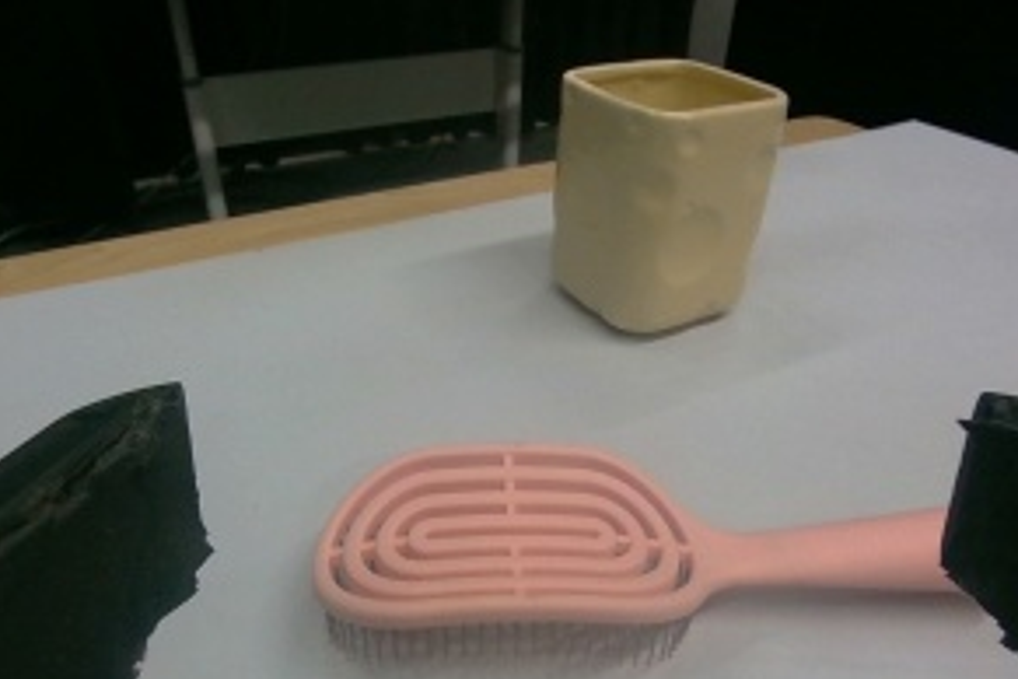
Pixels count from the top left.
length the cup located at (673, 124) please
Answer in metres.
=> Maybe 0.138 m.
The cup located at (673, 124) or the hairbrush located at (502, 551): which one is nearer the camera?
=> The hairbrush sits closer.
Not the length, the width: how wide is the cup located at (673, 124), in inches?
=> About 3.8 in.
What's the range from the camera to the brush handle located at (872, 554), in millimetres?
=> Depth: 232 mm.
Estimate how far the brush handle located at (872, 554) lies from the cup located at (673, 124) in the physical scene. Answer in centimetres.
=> Approximately 18.1 cm.
